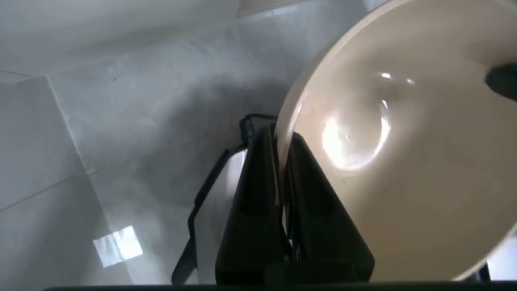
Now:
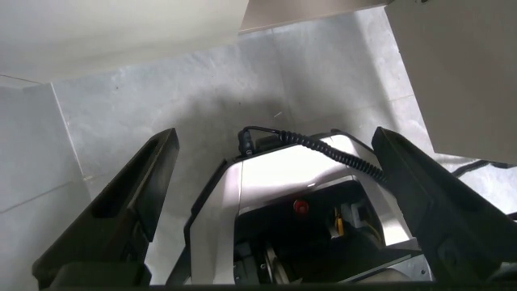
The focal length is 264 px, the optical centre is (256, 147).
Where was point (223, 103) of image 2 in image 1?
[224, 90]
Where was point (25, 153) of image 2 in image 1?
[24, 149]
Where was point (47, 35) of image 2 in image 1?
[31, 24]
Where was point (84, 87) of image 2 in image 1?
[81, 79]
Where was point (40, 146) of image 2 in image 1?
[40, 141]
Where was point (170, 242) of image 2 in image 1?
[175, 232]
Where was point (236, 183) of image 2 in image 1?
[238, 172]
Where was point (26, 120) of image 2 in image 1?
[23, 114]
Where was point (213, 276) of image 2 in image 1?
hidden
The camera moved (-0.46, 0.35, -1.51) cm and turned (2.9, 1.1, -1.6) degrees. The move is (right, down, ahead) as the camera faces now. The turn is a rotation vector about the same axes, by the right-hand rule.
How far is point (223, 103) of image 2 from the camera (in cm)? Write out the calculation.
In image 1: (224, 90)
Lens distortion: small
Corrected for the turn = (224, 90) rotated by (-2.9, -1.1, 1.6) degrees = (221, 103)
Disparity in x = 221 - 223 = -2 px, too small to triangulate
Depth by eye ≈ 67.4 cm
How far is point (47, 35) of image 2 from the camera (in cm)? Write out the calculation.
In image 1: (31, 24)
Lens distortion: small
Corrected for the turn = (31, 24) rotated by (-2.9, -1.1, 1.6) degrees = (31, 32)
Disparity in x = 31 - 47 = -16 px
Pixels from centre = 31 - 256 = -225 px
Depth = (focal length * move right - pixels from centre * move ahead) / disparity = (264 * (-0.46) - (-225) * (-1.51)) / (-16) = (-121.44 - 339.75) / (-16) = -461.19 / (-16) = 28.8 cm
